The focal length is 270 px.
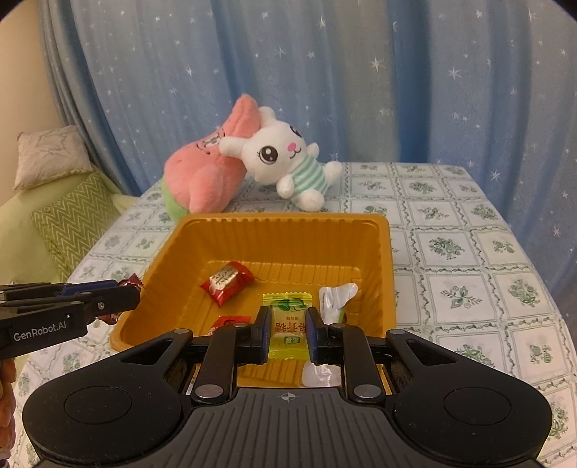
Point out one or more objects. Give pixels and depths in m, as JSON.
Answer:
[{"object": "yellow-green candy", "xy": [288, 326], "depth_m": 0.136}]

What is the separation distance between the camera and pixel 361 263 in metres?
0.32

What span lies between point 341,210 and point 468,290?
242mm

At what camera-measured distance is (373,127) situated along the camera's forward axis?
523 millimetres

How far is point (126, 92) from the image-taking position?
0.83 m

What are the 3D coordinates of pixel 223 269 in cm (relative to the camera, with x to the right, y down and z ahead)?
(-8.0, 2.5, 32.7)

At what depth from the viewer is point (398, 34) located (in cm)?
41.5

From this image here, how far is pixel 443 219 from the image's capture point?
0.38 m

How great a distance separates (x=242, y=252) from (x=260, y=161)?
14.1 centimetres

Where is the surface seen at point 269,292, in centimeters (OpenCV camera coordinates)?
(-2.3, 5.3, 32.8)

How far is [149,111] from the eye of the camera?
834 mm

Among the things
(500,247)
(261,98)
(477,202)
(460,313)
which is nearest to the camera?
(460,313)

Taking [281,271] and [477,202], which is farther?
[477,202]

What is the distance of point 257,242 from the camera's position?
1.144 feet

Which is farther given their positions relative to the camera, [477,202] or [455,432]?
[477,202]

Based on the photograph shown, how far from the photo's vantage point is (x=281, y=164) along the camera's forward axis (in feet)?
1.32

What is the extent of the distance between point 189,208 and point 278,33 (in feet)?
1.64

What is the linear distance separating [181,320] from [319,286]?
0.18m
